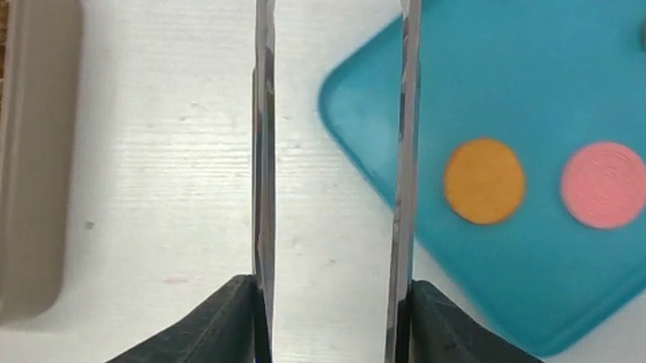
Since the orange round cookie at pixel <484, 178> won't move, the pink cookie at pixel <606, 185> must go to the left in the image to meet it.
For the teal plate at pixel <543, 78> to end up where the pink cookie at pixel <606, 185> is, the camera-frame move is 2.9 cm to the right, 5.6 cm down and 0.8 cm back.
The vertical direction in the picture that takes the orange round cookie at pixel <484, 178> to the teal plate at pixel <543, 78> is up.
